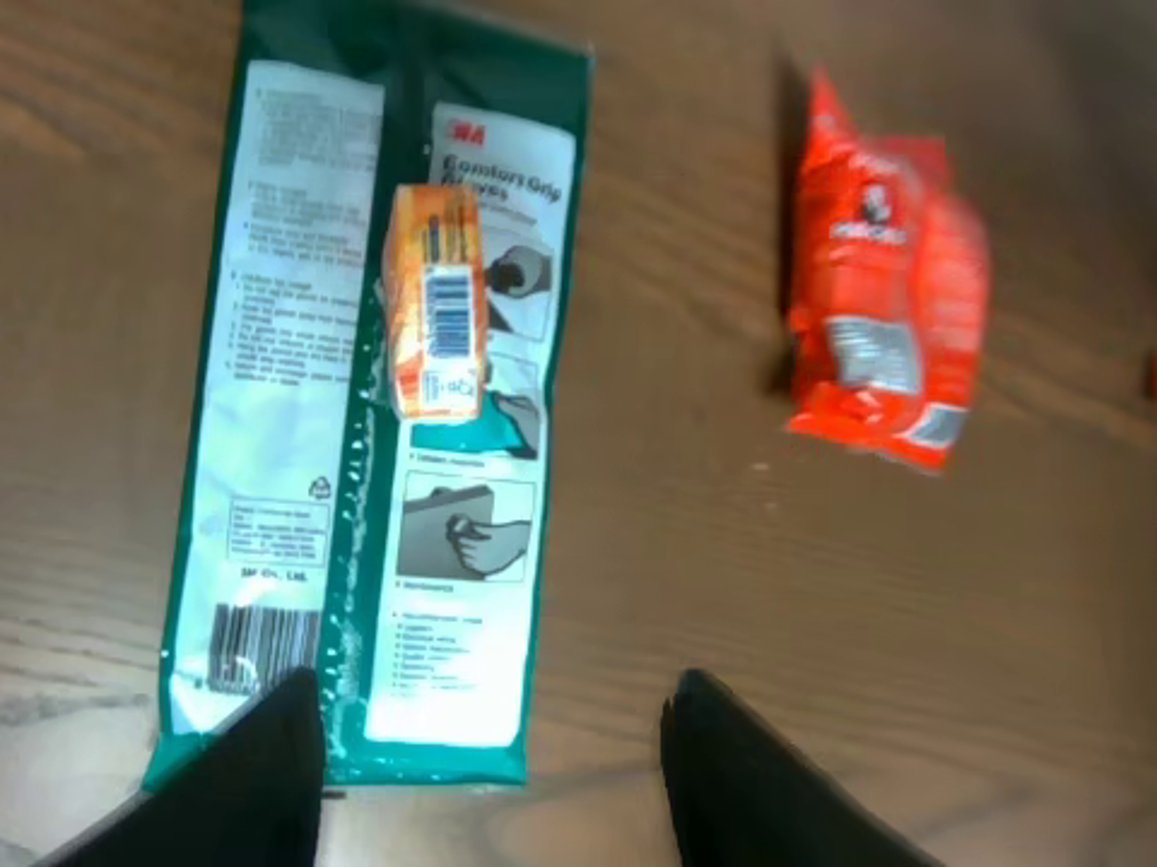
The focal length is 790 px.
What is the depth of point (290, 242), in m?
0.284
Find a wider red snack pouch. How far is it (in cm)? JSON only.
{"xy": [893, 273], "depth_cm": 32.0}
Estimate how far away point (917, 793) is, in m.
0.364
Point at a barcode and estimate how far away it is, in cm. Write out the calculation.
Pixel: (266, 637)
Opposite edges: (210, 648), (311, 655)
Size in pixels = sqrt((311 - 210)^2 + (655 - 648)^2) = 101 px
Actual size: about 3.4 cm
Depth = focal length * actual size / size in pixels = 790 * 3.4 / 101 = 26.6 cm
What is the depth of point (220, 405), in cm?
27.8
